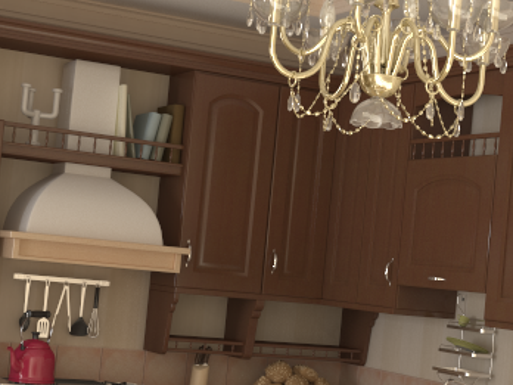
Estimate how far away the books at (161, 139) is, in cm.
564.4
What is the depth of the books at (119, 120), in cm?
557.3
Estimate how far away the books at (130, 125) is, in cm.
559.6
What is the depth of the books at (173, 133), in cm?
567.7
